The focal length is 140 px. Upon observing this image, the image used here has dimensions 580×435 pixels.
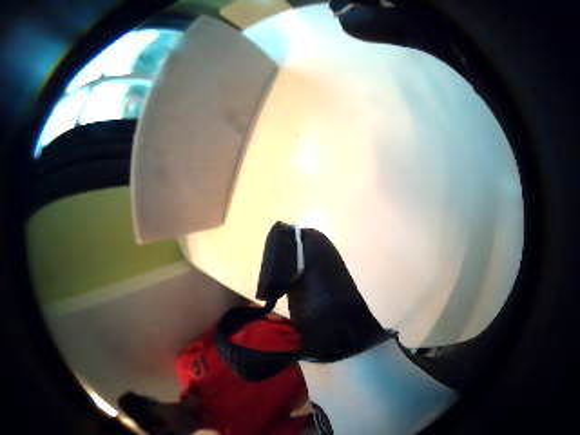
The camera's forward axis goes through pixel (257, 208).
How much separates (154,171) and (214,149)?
86 mm

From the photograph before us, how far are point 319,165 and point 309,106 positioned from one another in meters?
0.086

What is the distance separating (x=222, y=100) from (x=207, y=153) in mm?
74

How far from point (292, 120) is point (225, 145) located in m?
0.103

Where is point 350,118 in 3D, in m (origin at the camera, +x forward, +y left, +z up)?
(0.127, -0.109, 0.106)

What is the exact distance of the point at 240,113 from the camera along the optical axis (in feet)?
0.578

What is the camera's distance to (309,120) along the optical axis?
0.159 meters

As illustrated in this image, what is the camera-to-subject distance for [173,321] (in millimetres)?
378

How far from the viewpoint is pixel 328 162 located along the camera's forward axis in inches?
6.00

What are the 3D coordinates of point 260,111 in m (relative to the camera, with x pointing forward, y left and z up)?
(0.193, -0.004, 0.152)

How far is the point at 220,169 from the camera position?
0.211 metres

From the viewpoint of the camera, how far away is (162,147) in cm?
13.7

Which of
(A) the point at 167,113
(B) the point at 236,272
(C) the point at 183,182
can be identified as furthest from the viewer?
(B) the point at 236,272

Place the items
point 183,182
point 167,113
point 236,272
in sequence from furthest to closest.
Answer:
point 236,272
point 183,182
point 167,113

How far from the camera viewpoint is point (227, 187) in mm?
240

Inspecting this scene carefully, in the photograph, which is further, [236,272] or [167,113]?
[236,272]

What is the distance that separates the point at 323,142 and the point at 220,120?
13.6cm

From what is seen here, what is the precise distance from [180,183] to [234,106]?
13.2 centimetres

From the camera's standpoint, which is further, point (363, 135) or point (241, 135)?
point (241, 135)

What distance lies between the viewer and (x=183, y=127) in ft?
0.462

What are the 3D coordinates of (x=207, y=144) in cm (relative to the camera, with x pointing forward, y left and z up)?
(17.4, 6.8, 8.7)

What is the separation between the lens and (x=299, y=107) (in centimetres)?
16.3

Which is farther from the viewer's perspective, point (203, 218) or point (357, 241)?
point (203, 218)
